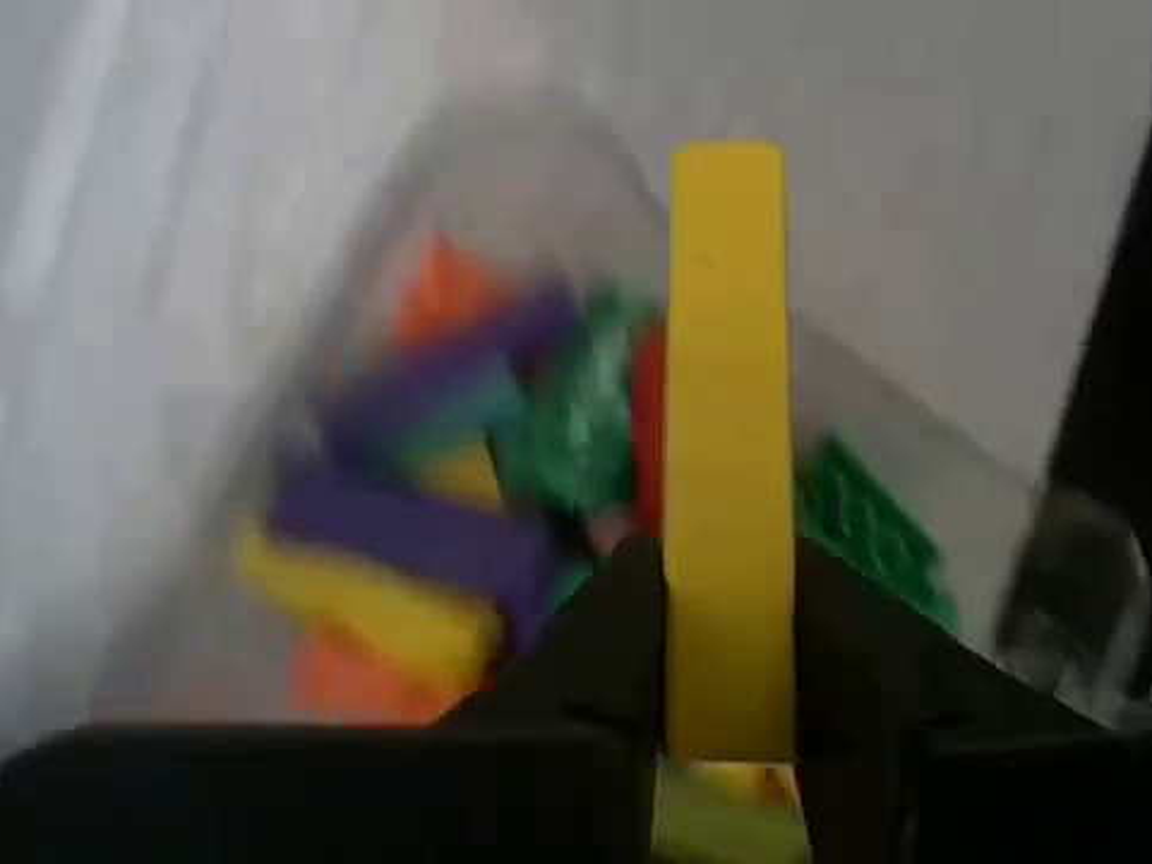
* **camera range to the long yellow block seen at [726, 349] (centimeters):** 9.0
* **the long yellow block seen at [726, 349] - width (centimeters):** 1.4
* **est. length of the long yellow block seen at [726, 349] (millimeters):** 73
